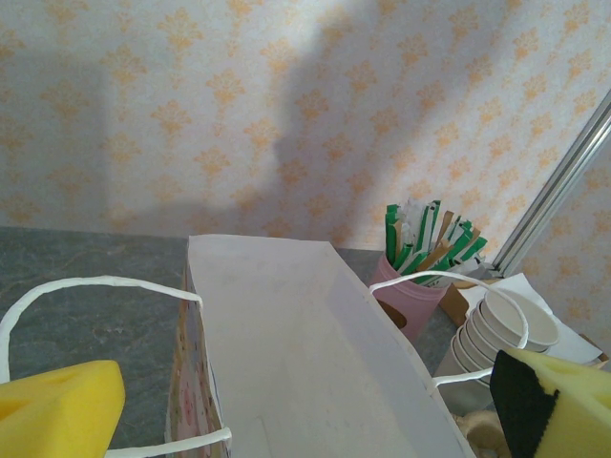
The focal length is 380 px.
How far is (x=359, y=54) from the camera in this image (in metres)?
0.593

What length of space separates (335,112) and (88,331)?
497mm

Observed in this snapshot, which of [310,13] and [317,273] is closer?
[317,273]

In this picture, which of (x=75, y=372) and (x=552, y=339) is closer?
(x=75, y=372)

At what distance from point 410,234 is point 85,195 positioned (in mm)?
510

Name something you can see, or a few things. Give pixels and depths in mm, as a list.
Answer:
- paper bag [287, 343]: 368 mm

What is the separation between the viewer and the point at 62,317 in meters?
0.490

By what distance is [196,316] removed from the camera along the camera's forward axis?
8.79 inches

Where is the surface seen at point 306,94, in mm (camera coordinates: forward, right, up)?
(608, 10, 219)

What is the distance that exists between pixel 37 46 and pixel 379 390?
1.864 ft

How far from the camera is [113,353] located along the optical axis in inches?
18.39

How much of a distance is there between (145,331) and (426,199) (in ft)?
1.982

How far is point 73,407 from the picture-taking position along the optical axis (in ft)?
0.252

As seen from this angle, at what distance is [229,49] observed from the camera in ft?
1.771

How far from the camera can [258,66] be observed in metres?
0.563

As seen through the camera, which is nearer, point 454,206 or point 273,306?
point 273,306

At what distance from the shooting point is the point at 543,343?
403 mm

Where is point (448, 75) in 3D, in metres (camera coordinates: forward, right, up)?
(0.654, 0.258, 0.270)
